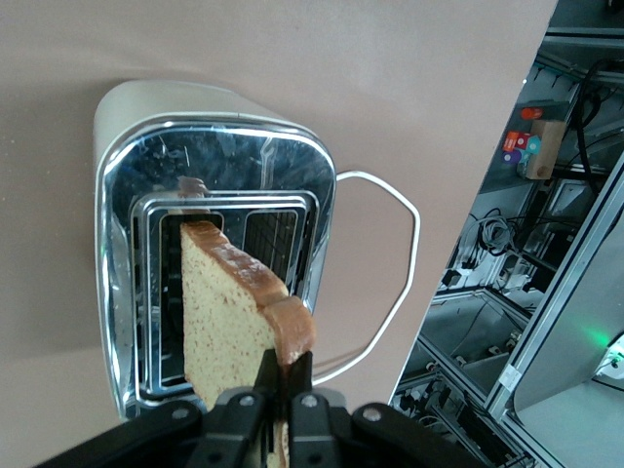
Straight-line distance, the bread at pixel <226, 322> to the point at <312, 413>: 0.091 m.
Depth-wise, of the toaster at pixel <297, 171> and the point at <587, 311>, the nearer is the toaster at pixel <297, 171>.
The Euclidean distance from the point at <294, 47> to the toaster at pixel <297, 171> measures 0.215 m.
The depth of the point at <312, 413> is 0.111 m.
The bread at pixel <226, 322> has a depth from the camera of 0.190 m.
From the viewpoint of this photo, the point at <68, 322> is 0.404 m away.
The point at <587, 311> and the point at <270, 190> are 1.299 m apart.
